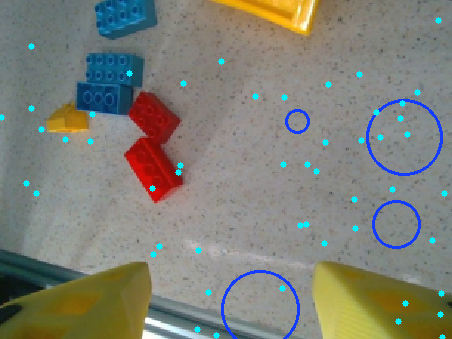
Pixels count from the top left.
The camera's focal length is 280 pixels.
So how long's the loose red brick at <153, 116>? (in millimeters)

50

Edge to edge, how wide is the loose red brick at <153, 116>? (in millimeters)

34

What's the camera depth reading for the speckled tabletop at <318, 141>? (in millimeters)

241

